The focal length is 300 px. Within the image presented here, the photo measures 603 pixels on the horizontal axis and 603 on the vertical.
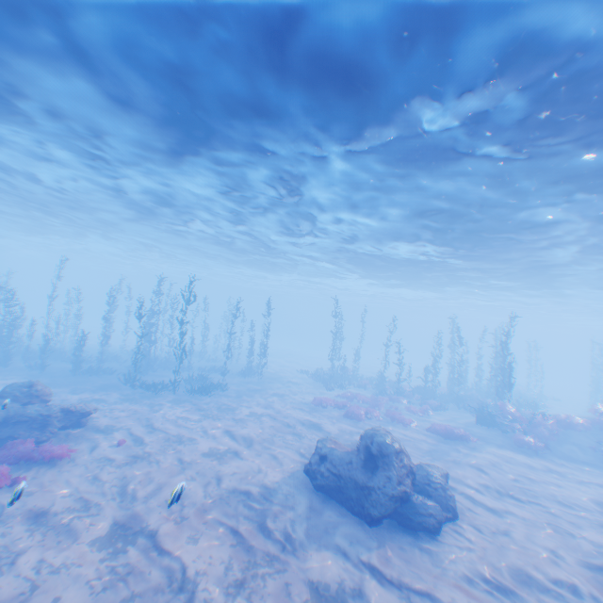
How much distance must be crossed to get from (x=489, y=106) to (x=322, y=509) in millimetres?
13230

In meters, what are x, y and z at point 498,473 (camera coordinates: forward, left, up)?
(13.80, -9.04, -7.87)

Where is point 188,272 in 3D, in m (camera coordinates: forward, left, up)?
(63.22, 23.61, 6.03)

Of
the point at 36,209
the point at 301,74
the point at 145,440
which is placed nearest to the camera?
the point at 301,74

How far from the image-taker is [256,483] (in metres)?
10.8

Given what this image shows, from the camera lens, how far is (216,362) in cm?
3403

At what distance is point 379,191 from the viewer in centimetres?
1482

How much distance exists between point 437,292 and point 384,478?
41.8 m

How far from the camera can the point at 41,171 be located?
58.2ft

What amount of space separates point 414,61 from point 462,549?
13.2 meters

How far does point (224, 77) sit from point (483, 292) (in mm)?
42467

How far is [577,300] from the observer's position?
37.8 meters

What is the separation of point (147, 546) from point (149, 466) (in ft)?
13.1

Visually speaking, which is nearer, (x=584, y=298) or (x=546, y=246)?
(x=546, y=246)

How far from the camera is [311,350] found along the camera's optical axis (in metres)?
61.9

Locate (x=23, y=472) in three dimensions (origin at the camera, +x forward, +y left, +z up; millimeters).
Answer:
(9750, 9004, -5530)

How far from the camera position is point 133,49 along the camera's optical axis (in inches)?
322

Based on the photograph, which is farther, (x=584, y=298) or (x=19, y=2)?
(x=584, y=298)

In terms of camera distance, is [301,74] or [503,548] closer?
[301,74]

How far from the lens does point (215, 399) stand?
20.0 meters

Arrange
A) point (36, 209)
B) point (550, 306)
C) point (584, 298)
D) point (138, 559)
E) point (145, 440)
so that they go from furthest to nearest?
point (550, 306), point (584, 298), point (36, 209), point (145, 440), point (138, 559)

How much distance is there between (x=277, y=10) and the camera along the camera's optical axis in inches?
262

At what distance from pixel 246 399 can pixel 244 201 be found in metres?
13.3
